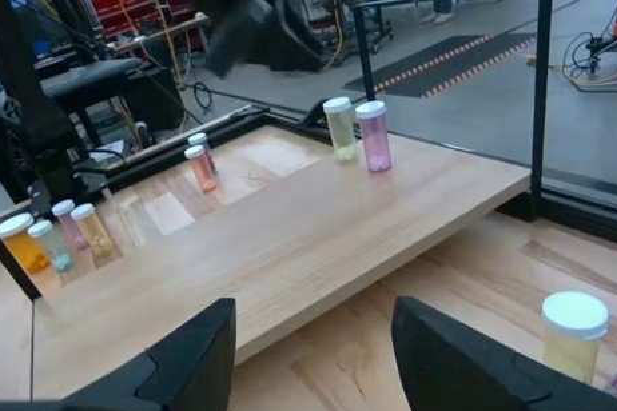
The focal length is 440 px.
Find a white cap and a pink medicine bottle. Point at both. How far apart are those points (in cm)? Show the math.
White cap: pixel (573, 308), depth ≈ 20.4 cm
Pink medicine bottle: pixel (369, 111), depth ≈ 38.2 cm
Difference across the image ≈ 15.8 cm
Depth difference = 38.2 - 20.4 = 17.8 cm
Straight-line distance = sqrt(difference across the image^2 + depth difference^2) = sqrt(15.8^2 + 17.8^2) = 23.8 cm
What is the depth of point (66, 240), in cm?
57.7
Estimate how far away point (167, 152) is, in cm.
76.8
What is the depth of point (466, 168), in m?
0.376
